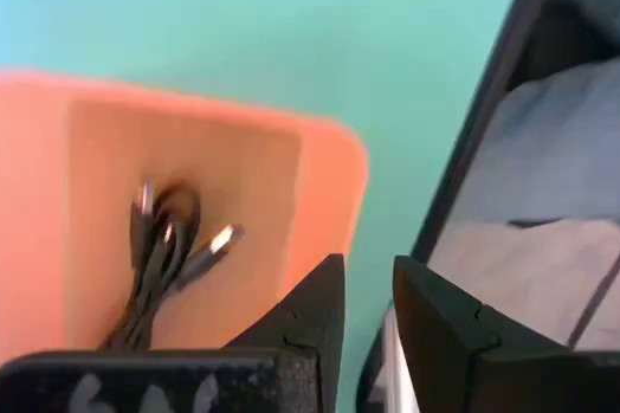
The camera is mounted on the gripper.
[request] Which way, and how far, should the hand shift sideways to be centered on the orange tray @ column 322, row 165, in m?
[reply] left: 0.019
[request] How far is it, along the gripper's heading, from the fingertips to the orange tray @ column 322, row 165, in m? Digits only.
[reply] 0.133
